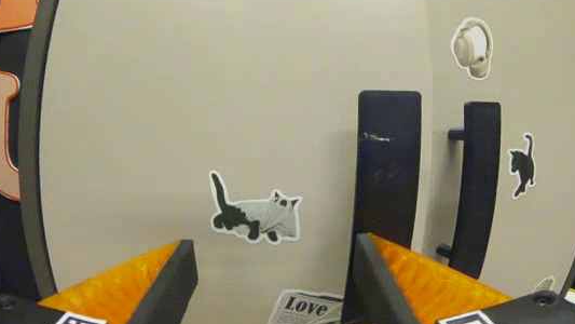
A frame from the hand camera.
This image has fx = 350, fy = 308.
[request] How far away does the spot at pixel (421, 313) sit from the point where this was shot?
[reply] Maybe 96 mm.
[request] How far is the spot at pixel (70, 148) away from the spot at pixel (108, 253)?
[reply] I'd say 80 mm.
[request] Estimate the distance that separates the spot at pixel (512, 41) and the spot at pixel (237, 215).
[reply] ~253 mm
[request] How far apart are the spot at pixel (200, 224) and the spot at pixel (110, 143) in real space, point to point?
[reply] Roughly 77 mm in a straight line.
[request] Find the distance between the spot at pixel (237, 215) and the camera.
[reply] It's roughly 203 mm from the lens.
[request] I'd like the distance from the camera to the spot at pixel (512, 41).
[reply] 220 mm.
